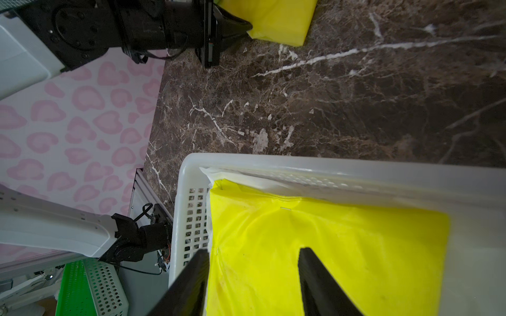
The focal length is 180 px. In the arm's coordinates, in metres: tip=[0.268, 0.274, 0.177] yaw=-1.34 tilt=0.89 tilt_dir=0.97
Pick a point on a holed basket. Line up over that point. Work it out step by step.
Holed basket: at (329, 165)
Where the gripper would land: (315, 229)
Offset right in the image ≈ 0.025 m
Offset up in the image ≈ 0.051 m
Image right, in the arm's axes = (cos(yaw), sin(yaw)) = (cos(-1.34), sin(-1.34)) = (0.229, -0.973)
Image up, in the arm's axes = (-sin(yaw), cos(yaw)) = (0.973, 0.229)
Move = offset right · image right + offset up · image up = 0.025 · (0.229, -0.973) + 0.051 · (0.973, 0.229) = (0.055, -0.013) m
New position = tip + move = (0.268, 0.274) + (0.055, -0.013) = (0.323, 0.261) m
Length of the move = √(0.055² + (-0.013)²) = 0.057 m
Lined up before moving (within 0.02 m)? 0.057 ≥ 0.02, so no
